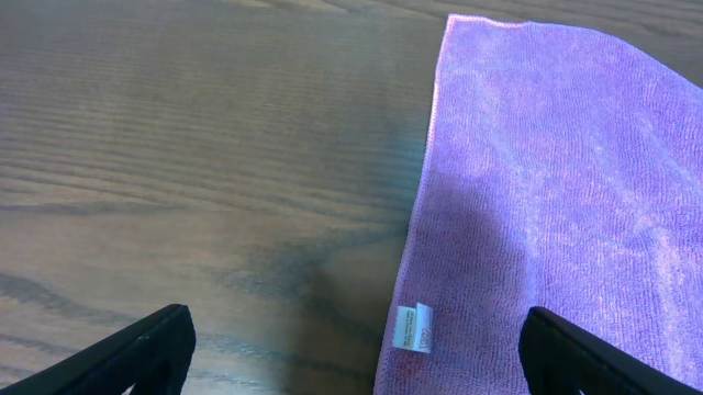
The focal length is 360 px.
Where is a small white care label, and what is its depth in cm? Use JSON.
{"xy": [413, 319], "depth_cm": 18.8}
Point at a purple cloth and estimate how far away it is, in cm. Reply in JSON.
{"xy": [557, 223], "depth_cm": 21.3}
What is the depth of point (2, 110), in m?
0.239
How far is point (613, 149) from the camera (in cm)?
23.6
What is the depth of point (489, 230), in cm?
21.0
